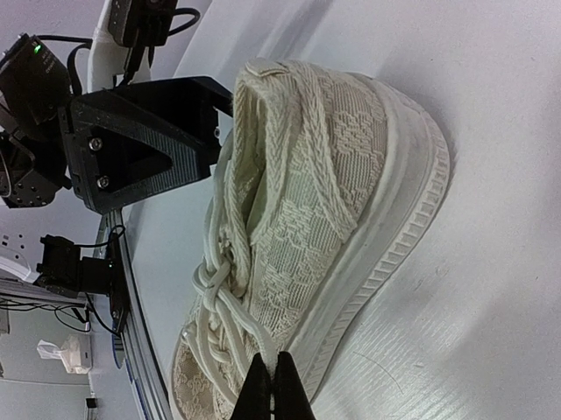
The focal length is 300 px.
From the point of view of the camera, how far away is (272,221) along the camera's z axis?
0.356 feet

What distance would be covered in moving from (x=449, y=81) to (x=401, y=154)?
67 millimetres

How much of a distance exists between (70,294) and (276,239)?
1.521 ft

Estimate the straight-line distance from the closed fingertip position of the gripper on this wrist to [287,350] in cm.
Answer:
2.3

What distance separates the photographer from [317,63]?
203mm

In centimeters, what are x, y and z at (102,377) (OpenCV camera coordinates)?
(-38.8, 37.9, 53.5)

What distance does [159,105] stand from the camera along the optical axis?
0.565ft

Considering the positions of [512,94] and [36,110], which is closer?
[512,94]

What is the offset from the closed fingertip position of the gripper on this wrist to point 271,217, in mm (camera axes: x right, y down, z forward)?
(-3, -49, 14)

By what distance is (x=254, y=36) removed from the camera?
11.26 inches

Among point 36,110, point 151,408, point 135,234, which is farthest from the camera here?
point 135,234

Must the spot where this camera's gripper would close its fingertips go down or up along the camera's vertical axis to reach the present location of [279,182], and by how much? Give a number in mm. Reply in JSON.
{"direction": "up", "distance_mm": 60}

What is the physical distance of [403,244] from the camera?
0.122m

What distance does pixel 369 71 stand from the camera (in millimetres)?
165

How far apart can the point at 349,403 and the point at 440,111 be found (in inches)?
6.16

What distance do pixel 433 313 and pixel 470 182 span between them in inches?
2.36

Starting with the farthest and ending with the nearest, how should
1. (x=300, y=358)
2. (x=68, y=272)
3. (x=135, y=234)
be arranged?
1. (x=135, y=234)
2. (x=68, y=272)
3. (x=300, y=358)

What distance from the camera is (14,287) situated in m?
0.537

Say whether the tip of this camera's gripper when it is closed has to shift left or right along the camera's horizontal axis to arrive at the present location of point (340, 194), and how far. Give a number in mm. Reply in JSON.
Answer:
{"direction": "right", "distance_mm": 19}

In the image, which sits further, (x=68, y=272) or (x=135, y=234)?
(x=135, y=234)

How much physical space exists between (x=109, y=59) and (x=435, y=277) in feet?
0.694

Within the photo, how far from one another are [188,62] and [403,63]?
0.399 metres

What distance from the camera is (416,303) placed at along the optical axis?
0.400ft

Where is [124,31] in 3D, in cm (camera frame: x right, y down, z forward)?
(-8.4, -10.1, 13.5)

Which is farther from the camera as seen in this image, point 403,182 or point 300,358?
point 300,358

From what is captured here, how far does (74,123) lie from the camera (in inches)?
5.08

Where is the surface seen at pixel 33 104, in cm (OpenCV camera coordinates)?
(-17.7, -7.8, 16.5)
